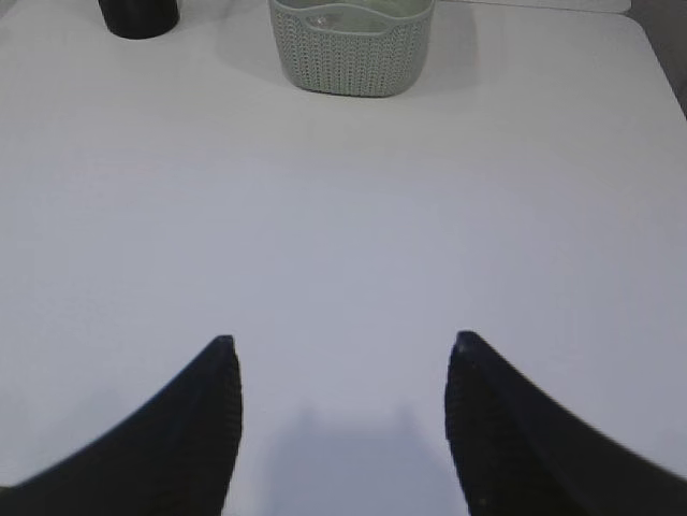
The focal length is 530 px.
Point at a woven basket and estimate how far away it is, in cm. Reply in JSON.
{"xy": [350, 16], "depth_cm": 44.8}
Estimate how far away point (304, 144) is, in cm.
48.2
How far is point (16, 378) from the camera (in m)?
0.340
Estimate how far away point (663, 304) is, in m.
0.389
